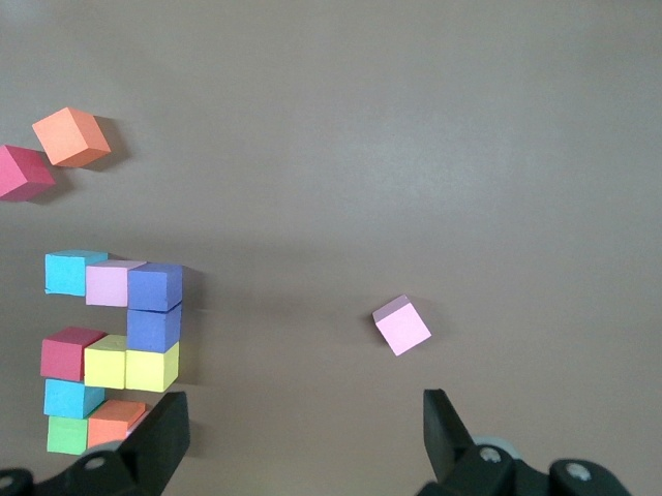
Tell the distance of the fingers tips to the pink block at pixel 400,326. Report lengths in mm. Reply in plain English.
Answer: approx 432 millimeters
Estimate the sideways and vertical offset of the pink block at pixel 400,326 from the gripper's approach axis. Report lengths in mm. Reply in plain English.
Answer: It's 112 millimeters right and 98 millimeters down in the gripper's frame.
